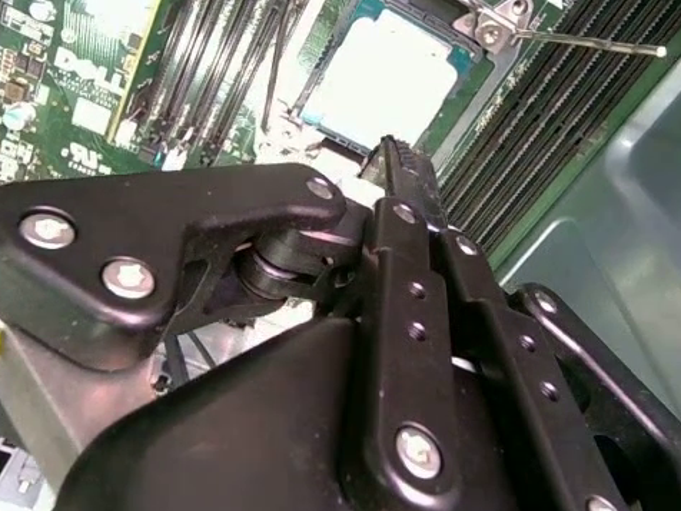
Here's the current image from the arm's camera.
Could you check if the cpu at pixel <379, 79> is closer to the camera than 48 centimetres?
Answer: yes
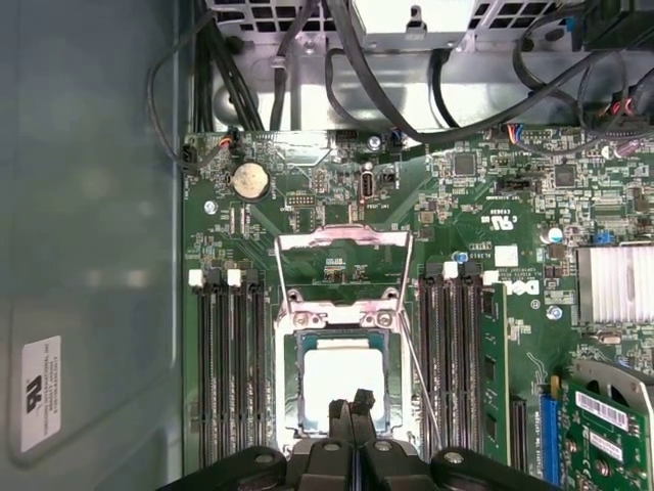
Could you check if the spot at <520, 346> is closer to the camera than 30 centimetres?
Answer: yes
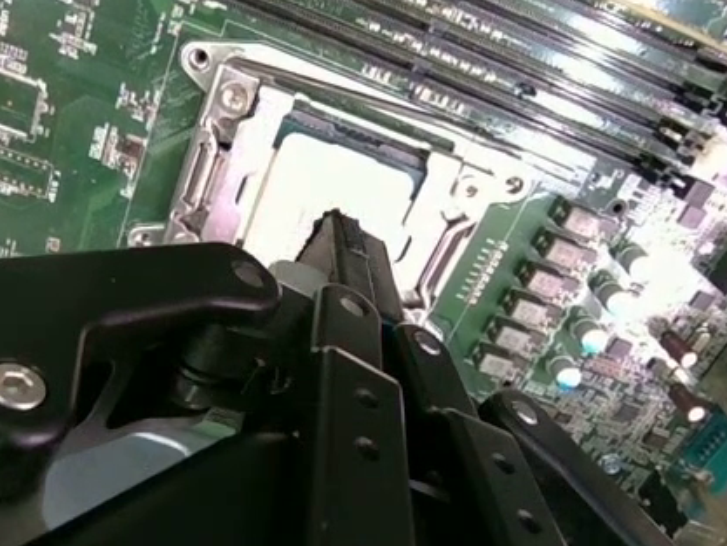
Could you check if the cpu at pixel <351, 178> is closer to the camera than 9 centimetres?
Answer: no
